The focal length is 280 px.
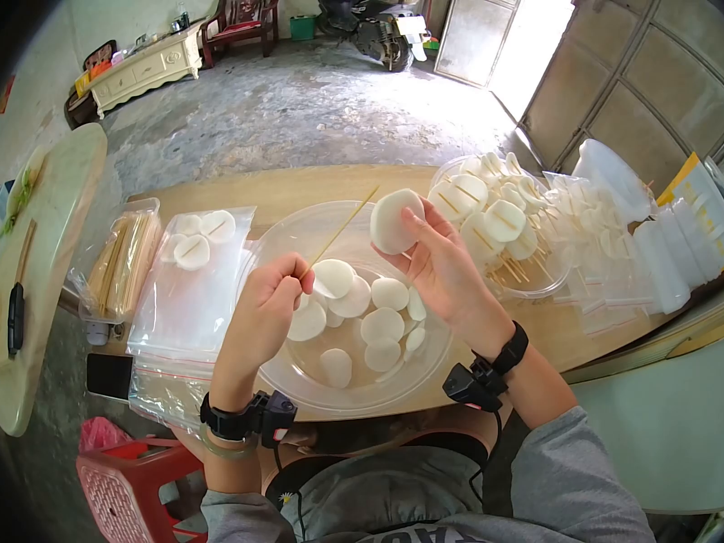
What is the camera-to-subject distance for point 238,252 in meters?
0.37

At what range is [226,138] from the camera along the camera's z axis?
1394mm

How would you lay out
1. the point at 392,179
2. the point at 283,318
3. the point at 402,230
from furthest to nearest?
1. the point at 392,179
2. the point at 402,230
3. the point at 283,318

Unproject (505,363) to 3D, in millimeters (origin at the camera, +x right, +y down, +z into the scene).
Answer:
(140, 92, 239)

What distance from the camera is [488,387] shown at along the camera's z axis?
0.23 meters

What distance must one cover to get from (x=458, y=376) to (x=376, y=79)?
2228mm

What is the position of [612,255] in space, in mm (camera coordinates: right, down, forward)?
(405, -27, 315)

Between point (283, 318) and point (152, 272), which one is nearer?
point (283, 318)

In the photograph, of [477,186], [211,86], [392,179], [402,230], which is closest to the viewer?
[402,230]

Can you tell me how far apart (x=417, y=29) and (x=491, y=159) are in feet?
6.25

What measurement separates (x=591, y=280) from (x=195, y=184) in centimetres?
72.4

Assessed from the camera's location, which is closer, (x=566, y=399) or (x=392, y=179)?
(x=566, y=399)

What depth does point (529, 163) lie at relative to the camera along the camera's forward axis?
5.024 ft

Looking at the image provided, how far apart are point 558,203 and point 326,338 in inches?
17.61

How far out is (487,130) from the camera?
1573 mm

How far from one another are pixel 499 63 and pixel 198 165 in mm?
2263

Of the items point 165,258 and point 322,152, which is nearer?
point 165,258

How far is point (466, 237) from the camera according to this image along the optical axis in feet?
1.01

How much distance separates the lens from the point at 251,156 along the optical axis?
4.340 feet

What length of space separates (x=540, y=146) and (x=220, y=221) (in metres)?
1.93

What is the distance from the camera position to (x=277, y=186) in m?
0.46

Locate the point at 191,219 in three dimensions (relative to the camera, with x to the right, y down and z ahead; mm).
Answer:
(-284, -86, 393)

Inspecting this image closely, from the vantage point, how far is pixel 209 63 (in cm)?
179.5
